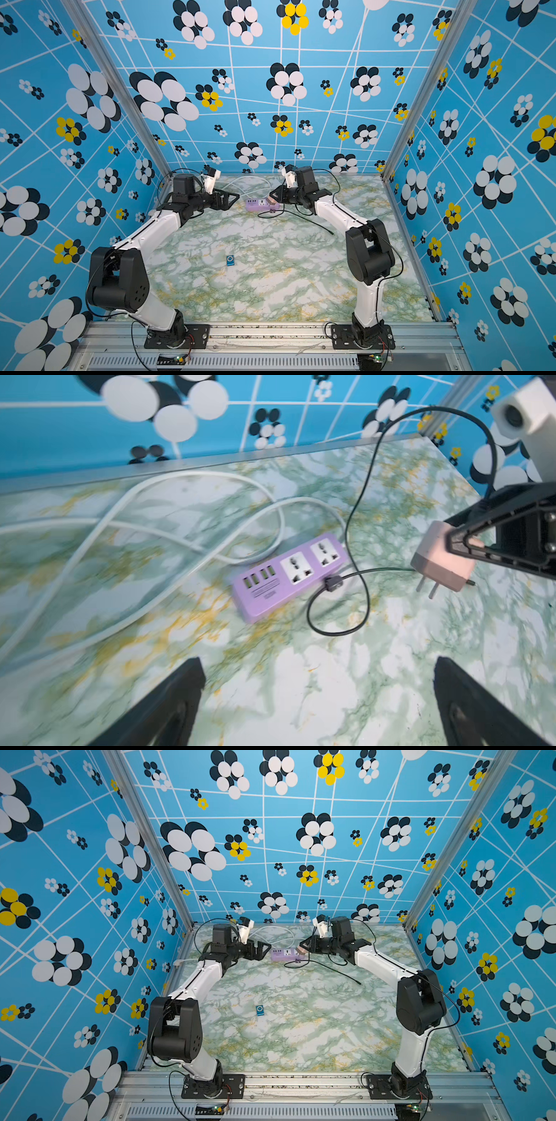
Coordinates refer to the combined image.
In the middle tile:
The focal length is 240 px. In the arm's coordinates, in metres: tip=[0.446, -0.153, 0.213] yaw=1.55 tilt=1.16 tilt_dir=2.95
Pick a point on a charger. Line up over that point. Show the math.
Charger: at (442, 563)
Going straight down, the gripper lands at: (243, 709)
Error right in the picture: about 0.125 m
Error up in the picture: about 0.087 m
Picture right, in the arm's axes = (cos(yaw), sin(yaw)) = (cos(1.55), sin(1.55)) = (0.021, 1.000)
Picture up, in the arm's axes = (-sin(yaw), cos(yaw)) = (-1.000, 0.021)
Move = error right * picture right + error up * picture up = 0.125 * (0.021, 1.000) + 0.087 * (-1.000, 0.021) = (-0.084, 0.127) m
New position = tip + move = (0.446, -0.153) + (-0.084, 0.127) = (0.362, -0.026) m
Distance to move = sqrt((-0.084)^2 + 0.127^2) = 0.152 m
Already lined up (within 0.02 m)? 0.152 >= 0.02, so no
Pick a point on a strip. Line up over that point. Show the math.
Strip: at (286, 575)
Going straight down, the gripper lands at: (243, 709)
Error right in the picture: about 0.027 m
Error up in the picture: about 0.134 m
Picture right, in the arm's axes = (cos(yaw), sin(yaw)) = (cos(1.55), sin(1.55)) = (0.021, 1.000)
Picture up, in the arm's axes = (-sin(yaw), cos(yaw)) = (-1.000, 0.021)
Move = error right * picture right + error up * picture up = 0.027 * (0.021, 1.000) + 0.134 * (-1.000, 0.021) = (-0.133, 0.030) m
New position = tip + move = (0.446, -0.153) + (-0.133, 0.030) = (0.313, -0.123) m
Distance to move = sqrt((-0.133)^2 + 0.030^2) = 0.136 m
Already lined up (within 0.02 m)? 0.136 >= 0.02, so no
